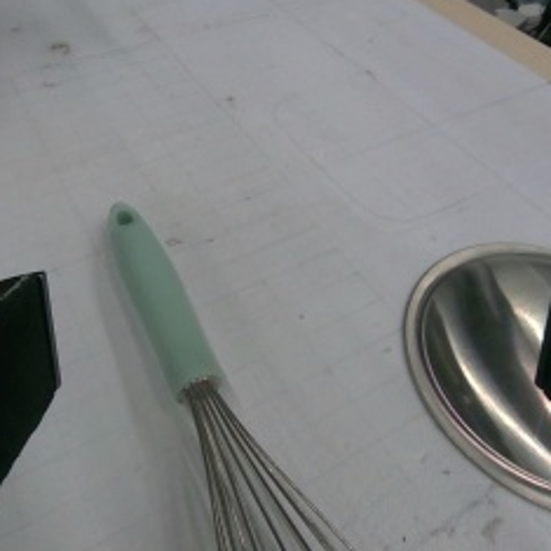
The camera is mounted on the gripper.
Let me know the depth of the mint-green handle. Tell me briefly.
23.8 centimetres from the camera.

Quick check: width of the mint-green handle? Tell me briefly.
Something like 2.3 centimetres.

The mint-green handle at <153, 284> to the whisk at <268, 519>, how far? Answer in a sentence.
The distance is about 11.1 centimetres.

